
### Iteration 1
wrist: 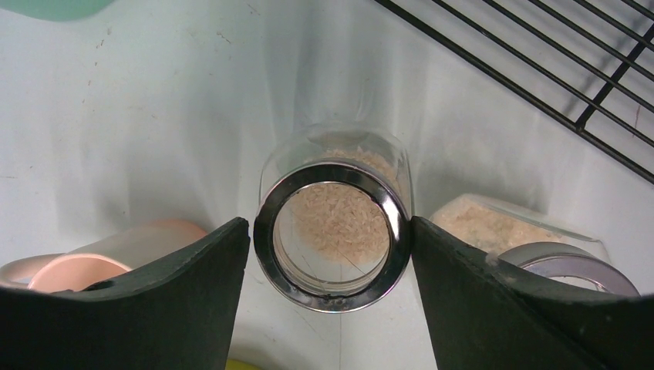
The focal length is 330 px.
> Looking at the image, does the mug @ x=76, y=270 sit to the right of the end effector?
No.

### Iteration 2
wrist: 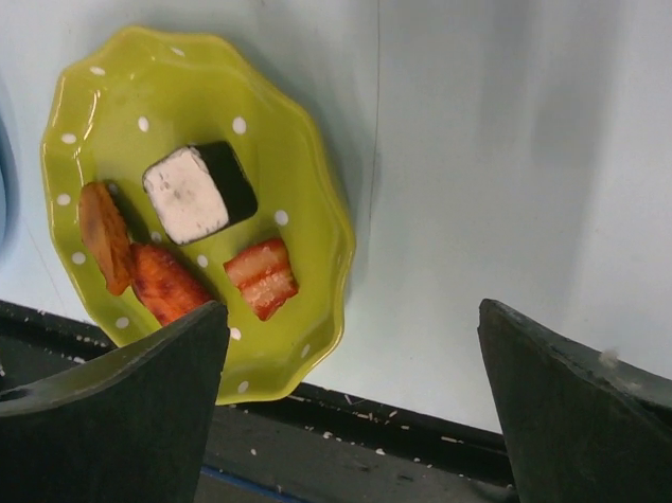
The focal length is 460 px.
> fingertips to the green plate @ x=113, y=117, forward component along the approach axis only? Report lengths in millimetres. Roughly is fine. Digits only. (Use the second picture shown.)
128
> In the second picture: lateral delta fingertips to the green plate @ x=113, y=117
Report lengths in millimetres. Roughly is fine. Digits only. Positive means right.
-127
